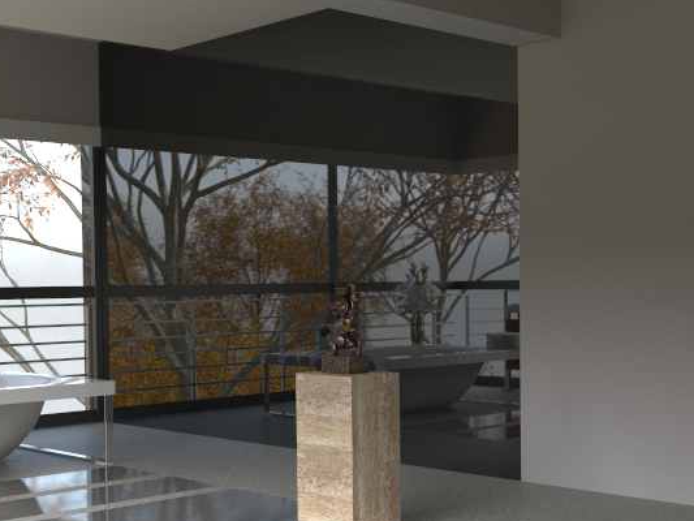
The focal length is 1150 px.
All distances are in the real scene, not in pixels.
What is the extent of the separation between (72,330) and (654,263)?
21.7 feet

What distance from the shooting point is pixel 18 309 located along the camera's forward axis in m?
10.3

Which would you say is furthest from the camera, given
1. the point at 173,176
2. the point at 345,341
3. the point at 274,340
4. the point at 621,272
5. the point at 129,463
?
the point at 173,176

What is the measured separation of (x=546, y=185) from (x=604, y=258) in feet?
1.70

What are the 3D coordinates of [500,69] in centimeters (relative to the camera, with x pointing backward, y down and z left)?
(-635, -102, -82)

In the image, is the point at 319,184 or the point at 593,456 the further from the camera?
the point at 319,184

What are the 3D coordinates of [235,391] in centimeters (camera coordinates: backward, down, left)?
(-790, 90, 77)

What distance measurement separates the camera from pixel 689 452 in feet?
18.2

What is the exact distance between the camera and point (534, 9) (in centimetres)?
593

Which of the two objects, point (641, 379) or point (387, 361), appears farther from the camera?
point (387, 361)

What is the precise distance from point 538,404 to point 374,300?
1.29 meters

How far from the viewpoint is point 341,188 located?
719 centimetres

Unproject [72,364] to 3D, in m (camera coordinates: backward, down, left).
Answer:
(-10.87, 0.99, 2.63)

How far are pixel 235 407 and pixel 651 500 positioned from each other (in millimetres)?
3167

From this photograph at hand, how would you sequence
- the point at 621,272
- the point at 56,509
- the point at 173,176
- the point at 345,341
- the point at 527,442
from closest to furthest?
1. the point at 345,341
2. the point at 56,509
3. the point at 621,272
4. the point at 527,442
5. the point at 173,176

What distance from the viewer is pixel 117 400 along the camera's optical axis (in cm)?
889

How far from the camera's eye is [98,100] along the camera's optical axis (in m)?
9.06

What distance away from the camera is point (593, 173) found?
594 cm

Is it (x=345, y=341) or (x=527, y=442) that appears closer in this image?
(x=345, y=341)

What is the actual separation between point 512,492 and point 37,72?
16.3 feet

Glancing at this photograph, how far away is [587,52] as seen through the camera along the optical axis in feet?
19.6

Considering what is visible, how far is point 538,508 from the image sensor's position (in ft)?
17.9

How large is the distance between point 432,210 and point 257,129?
1.64 metres
